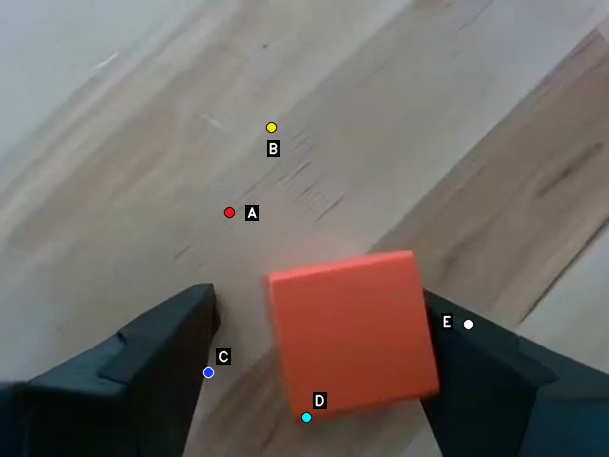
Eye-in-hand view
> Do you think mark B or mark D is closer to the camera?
Mark D
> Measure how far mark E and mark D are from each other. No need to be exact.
Roughly 4 centimetres
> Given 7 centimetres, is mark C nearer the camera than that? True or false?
False
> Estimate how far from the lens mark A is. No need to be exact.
Roughly 11 centimetres
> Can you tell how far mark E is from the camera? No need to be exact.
Roughly 8 centimetres
